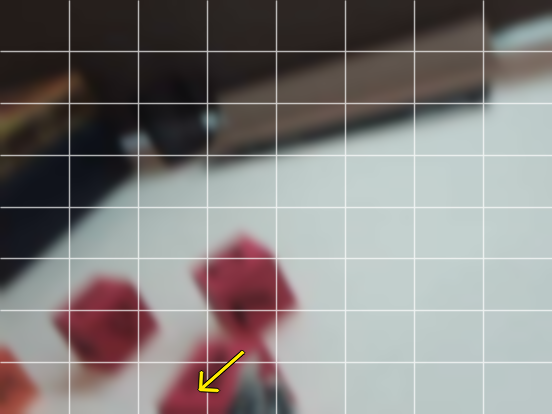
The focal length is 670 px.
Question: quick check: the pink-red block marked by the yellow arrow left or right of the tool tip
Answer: left

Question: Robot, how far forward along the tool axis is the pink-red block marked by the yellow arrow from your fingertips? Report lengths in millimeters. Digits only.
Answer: 191

